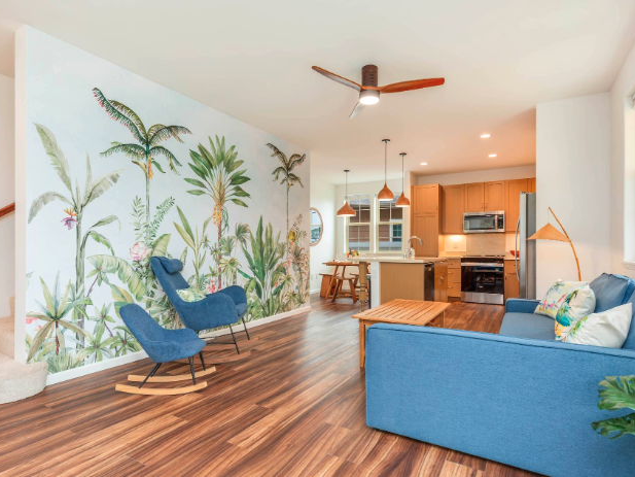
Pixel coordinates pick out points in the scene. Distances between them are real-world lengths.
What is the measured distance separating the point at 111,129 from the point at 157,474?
2957 millimetres

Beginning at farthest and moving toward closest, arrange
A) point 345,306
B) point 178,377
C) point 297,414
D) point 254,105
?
1. point 345,306
2. point 254,105
3. point 178,377
4. point 297,414

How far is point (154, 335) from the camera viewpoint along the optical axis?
2.91 meters

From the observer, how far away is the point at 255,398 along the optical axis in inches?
105

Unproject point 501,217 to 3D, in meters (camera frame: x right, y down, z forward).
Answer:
(3.76, -0.42, 7.22)

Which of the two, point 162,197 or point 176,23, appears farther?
point 162,197

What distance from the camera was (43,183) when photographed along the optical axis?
2.95 meters

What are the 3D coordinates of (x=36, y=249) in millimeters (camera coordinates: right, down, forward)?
(-2213, 89, 2910)

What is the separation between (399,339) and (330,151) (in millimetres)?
4998

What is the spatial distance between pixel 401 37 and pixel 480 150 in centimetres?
396

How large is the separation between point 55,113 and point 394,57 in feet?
9.55

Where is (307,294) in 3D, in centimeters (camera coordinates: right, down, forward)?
(-17, 96, 625)

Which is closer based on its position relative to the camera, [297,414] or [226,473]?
[226,473]

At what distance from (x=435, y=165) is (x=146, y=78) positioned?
5.55 m

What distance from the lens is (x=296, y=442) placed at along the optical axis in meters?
2.06

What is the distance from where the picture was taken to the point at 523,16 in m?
2.61

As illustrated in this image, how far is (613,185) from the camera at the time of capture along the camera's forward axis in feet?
12.2

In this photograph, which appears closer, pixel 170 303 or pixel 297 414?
pixel 297 414

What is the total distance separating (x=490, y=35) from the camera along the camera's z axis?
285 cm

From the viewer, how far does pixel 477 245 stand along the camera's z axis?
7.80 m

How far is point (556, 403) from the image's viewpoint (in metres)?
1.60

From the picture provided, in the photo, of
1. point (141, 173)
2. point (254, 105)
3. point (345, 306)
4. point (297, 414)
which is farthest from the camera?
point (345, 306)

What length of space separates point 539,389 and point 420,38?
2.65 m
